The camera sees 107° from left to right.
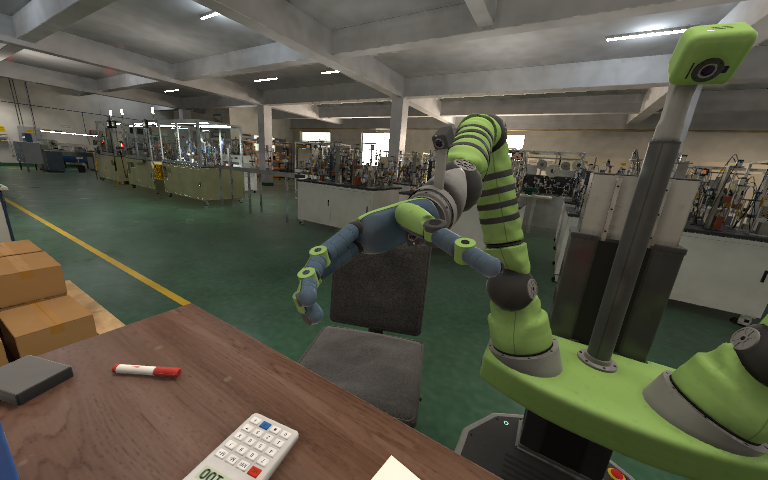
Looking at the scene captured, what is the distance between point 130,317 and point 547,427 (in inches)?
102.77

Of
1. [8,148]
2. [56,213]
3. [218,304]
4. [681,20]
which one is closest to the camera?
[218,304]

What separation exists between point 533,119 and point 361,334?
11666 millimetres

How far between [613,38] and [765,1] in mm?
1792

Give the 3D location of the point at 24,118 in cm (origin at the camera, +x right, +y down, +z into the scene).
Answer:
(-1462.1, -494.1, 1155.7)

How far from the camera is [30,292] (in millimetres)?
1554

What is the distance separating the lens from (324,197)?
475.6 cm

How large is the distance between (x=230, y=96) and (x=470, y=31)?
28.336 ft

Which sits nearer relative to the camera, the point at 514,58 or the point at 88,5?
the point at 88,5

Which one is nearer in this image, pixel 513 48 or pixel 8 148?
pixel 513 48

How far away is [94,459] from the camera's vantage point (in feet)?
1.423

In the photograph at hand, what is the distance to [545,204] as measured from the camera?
19.890ft

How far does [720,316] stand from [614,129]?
8.841 metres

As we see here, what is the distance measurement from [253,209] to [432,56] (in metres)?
5.140

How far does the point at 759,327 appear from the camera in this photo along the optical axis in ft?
1.768

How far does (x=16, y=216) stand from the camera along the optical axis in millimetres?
4385

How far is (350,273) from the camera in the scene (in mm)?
1260

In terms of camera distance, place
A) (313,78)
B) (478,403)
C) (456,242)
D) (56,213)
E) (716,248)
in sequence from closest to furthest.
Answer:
(456,242) < (478,403) < (716,248) < (56,213) < (313,78)

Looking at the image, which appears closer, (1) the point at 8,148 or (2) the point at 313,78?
(2) the point at 313,78

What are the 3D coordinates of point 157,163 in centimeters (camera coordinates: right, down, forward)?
(-585.4, -197.7, 734.4)

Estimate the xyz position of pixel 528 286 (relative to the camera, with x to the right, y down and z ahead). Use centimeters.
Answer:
(35.5, 11.4, 69.9)

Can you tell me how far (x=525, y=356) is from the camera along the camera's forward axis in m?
0.705

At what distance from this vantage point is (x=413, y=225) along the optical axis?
274 mm
